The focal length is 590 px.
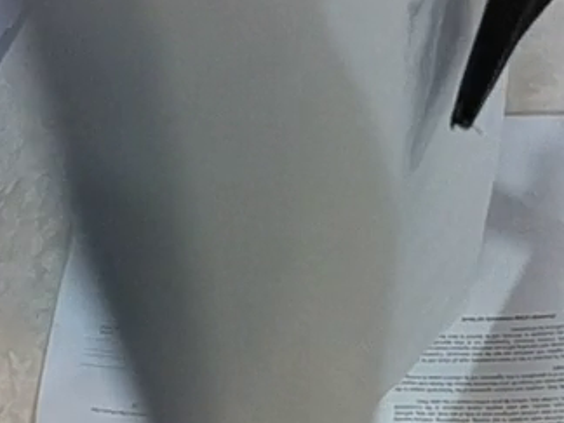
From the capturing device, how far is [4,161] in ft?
1.921

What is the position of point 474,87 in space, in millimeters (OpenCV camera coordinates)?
(49, -31, 142)

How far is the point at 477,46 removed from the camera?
0.454 feet

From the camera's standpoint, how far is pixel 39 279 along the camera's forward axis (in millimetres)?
504

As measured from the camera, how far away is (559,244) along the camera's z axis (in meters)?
0.413

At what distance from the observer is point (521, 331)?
39.0 centimetres

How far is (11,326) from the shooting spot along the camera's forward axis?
1.601 ft

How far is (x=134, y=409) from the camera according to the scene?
1.390 ft

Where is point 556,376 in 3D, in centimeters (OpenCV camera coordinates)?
(18.7, 11.5, 36.8)

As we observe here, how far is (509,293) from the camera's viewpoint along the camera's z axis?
40.6 cm

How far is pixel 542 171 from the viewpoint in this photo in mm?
444
